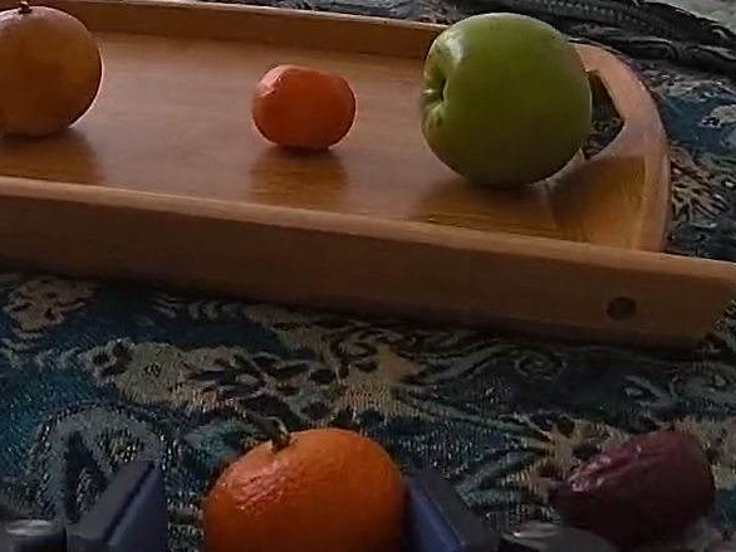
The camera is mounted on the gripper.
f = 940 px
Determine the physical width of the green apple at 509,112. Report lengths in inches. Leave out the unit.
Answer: 2.2
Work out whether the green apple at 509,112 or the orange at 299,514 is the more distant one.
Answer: green apple
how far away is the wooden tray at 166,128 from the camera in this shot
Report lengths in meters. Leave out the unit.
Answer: 0.347
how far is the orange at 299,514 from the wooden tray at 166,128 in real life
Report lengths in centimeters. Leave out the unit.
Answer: 24.3
